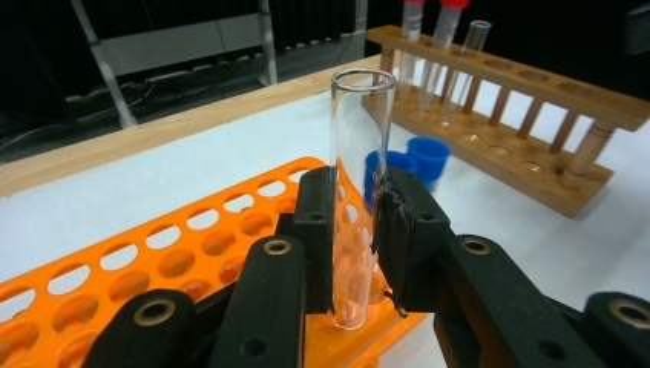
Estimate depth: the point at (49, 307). Approx. 14.8 cm.
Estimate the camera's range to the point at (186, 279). Approx. 15.8 cm.
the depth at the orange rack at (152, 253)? Approx. 17.0 cm.
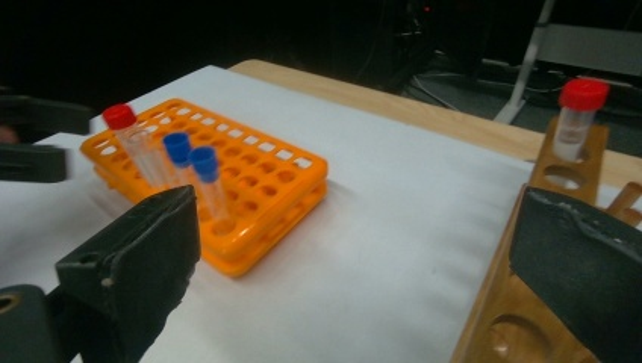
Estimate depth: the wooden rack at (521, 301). Approx. 14.4 cm.
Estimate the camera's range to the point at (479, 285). Approx. 24.4 cm.
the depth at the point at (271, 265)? Approx. 27.0 cm.
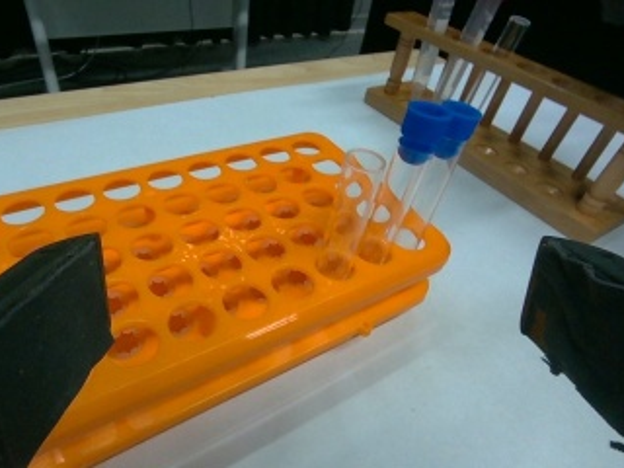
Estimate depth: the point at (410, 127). Approx. 15.7 cm.
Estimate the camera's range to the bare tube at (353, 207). Approx. 16.5 cm.
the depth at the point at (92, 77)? Approx. 169.8 cm.
